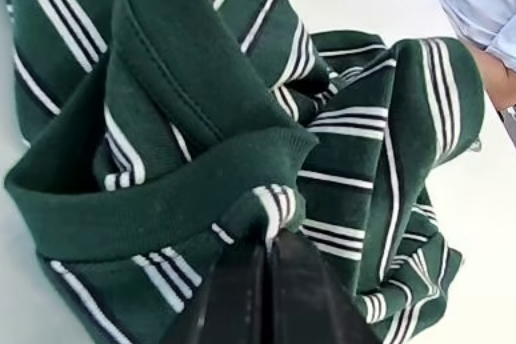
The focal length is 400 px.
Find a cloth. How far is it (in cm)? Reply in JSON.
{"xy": [190, 124], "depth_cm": 10.5}
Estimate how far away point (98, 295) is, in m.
0.11
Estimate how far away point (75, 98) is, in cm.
11.7
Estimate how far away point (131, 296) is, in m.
0.11
